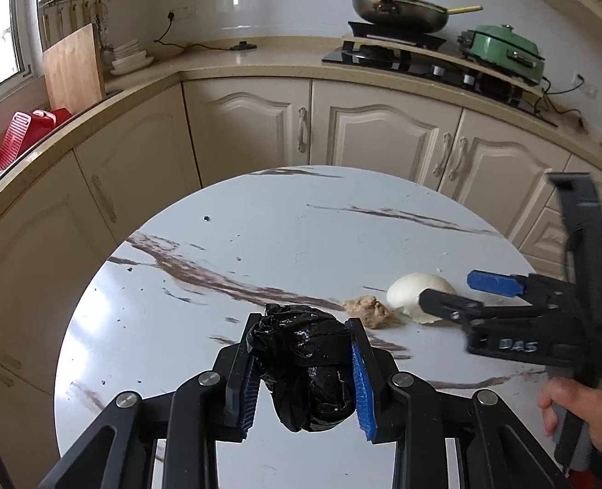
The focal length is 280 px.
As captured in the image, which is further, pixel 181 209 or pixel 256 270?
pixel 181 209

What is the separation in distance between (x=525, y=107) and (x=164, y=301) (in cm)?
100.2

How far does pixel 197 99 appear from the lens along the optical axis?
0.78 meters

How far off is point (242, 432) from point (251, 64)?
82.4 cm

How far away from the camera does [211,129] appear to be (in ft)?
2.79

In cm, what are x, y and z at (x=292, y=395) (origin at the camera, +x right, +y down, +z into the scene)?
(-0.3, 5.4, 9.6)

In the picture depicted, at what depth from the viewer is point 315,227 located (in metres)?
0.32

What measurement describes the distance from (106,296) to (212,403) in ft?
0.81

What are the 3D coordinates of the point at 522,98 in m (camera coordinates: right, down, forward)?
(0.733, -0.495, 0.669)

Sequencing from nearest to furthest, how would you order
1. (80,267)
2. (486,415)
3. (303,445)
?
(486,415) < (303,445) < (80,267)

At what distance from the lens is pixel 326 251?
0.30 metres

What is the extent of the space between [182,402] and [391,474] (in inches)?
6.72

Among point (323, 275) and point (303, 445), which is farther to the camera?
point (323, 275)

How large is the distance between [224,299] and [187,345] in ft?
0.18

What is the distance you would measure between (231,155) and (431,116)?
0.62m

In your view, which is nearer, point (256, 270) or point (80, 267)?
point (256, 270)

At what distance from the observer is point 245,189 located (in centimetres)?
37.3

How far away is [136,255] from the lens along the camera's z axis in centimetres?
28.9

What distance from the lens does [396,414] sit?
0.07 metres

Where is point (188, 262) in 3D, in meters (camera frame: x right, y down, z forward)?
(-0.114, 0.018, 0.284)

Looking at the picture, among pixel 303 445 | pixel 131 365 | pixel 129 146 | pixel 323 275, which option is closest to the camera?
pixel 303 445

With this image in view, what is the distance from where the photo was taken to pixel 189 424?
59mm

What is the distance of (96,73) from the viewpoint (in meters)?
0.54
